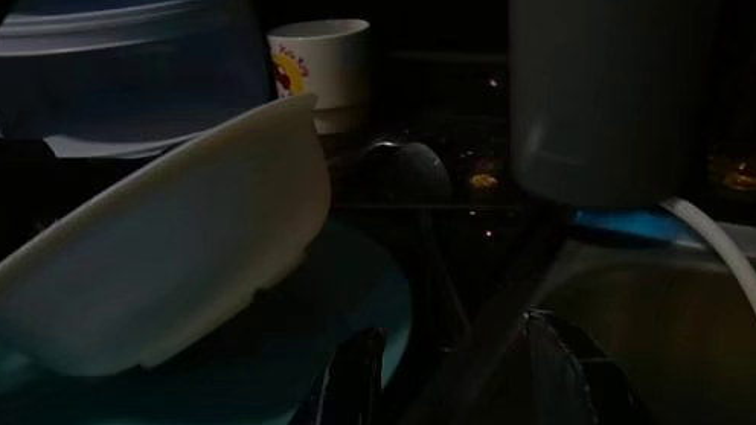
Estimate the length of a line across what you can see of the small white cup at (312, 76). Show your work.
Real size ~ 8.0 cm
Edges: (275, 76), (369, 76)
Size in the image = 369 - 275 = 94 px
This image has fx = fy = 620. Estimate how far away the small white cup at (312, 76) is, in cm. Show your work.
Depth = focal length * real size / size in the image = 620 * 8.0 / 94 = 52.8 cm
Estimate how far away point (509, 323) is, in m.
0.318
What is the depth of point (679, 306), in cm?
35.3
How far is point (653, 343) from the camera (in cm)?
35.3
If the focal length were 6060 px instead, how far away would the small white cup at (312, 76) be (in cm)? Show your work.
Depth = focal length * real size / size in the image = 6060 * 8.0 / 94 = 515.7 cm
